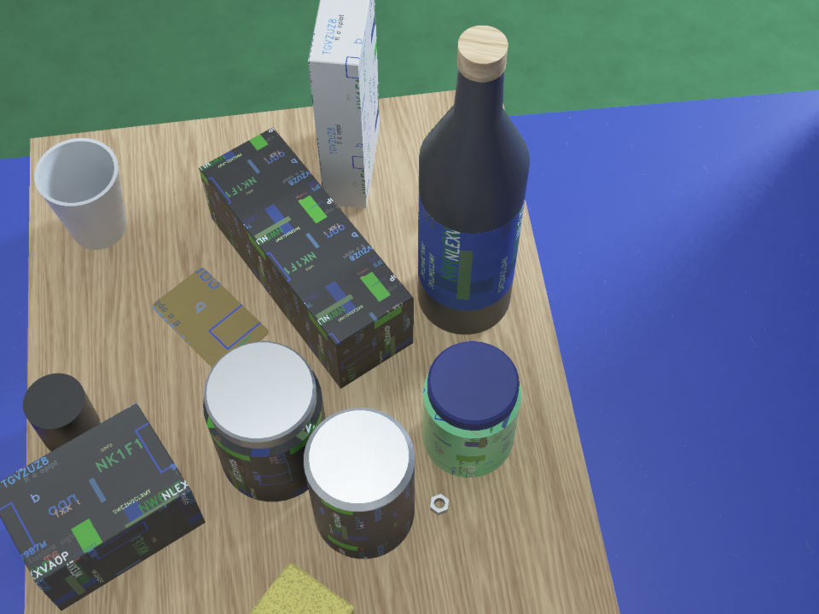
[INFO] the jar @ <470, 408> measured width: 2.6 inches
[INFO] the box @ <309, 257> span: 8.2 inches
